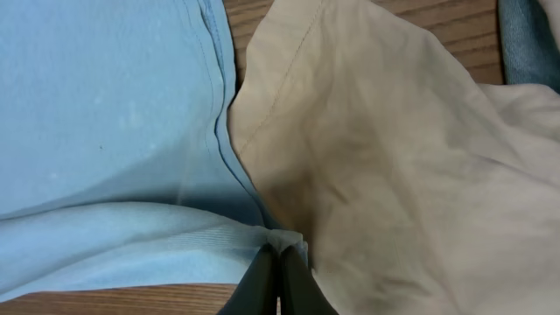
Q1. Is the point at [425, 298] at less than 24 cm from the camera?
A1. yes

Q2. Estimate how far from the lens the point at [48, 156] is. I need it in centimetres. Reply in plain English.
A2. The point at [48, 156] is at a depth of 23.0 cm.

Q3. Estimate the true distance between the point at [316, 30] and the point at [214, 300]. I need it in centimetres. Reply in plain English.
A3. The actual distance between the point at [316, 30] and the point at [214, 300] is close to 21.7 cm.

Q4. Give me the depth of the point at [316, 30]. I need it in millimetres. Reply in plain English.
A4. Along the camera's viewing axis, the point at [316, 30] is 181 mm out.

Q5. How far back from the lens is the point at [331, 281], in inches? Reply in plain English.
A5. The point at [331, 281] sits 7.2 in from the camera.

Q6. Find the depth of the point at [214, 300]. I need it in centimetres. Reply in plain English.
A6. Along the camera's viewing axis, the point at [214, 300] is 22.9 cm out.

